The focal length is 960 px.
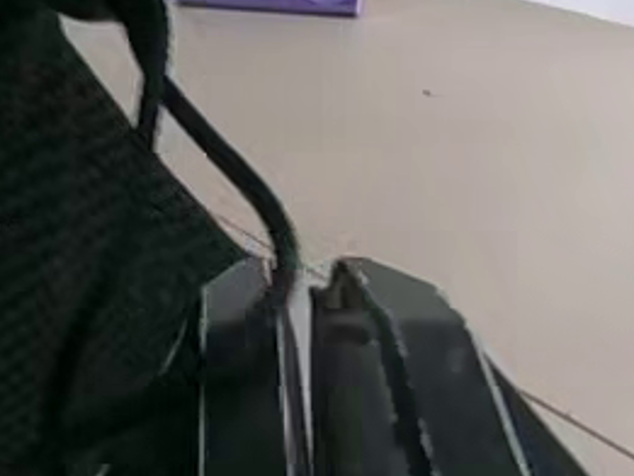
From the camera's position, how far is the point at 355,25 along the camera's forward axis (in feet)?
1.949

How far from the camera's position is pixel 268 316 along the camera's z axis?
0.083m

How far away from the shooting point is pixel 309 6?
599 mm

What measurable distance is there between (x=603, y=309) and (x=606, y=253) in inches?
1.54

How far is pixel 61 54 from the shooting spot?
0.370 ft

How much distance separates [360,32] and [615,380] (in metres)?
0.339

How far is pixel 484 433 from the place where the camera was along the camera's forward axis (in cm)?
7.1

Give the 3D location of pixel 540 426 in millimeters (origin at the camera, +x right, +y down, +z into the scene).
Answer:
(16, 14, 73)

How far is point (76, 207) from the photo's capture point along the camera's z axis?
12.3 centimetres

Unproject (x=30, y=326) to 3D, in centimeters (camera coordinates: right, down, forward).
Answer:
(-3.8, 1.2, 12.4)

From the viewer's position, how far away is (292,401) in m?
0.073

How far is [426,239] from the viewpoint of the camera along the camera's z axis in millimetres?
358
